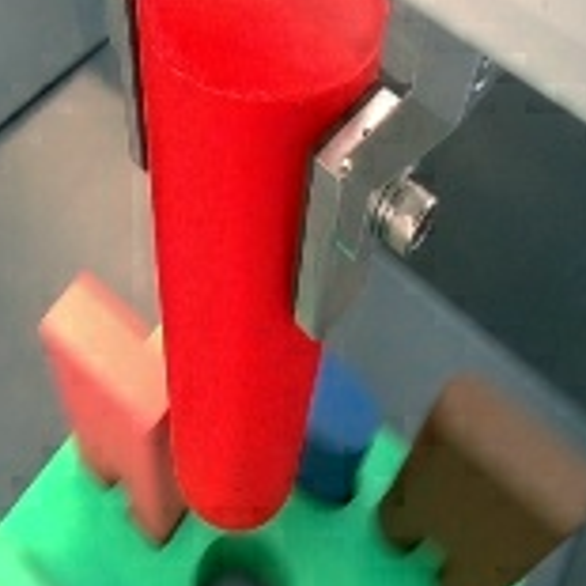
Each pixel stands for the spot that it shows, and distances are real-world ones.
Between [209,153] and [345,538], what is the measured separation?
24.0 cm

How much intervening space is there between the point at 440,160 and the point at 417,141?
0.333 m

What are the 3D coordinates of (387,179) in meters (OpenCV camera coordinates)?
(0.017, -0.016, 0.113)

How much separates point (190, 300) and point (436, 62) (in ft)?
0.244

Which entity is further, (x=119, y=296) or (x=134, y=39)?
(x=119, y=296)

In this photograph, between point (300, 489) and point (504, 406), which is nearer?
point (504, 406)

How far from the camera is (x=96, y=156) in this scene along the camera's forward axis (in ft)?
1.605

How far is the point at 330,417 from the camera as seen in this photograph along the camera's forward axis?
293 millimetres

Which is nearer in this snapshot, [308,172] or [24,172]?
[308,172]

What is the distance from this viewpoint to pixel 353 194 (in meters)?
0.113

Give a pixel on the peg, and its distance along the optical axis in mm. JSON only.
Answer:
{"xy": [243, 334], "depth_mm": 150}

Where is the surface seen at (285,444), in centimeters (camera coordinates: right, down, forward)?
(-0.3, 3.7, 19.2)

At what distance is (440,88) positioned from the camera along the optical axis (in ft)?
0.333

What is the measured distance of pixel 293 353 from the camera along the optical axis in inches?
6.36

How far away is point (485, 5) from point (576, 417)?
0.412 meters

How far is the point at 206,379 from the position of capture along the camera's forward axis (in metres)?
0.165

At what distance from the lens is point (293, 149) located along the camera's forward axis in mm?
117

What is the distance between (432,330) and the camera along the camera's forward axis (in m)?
0.456
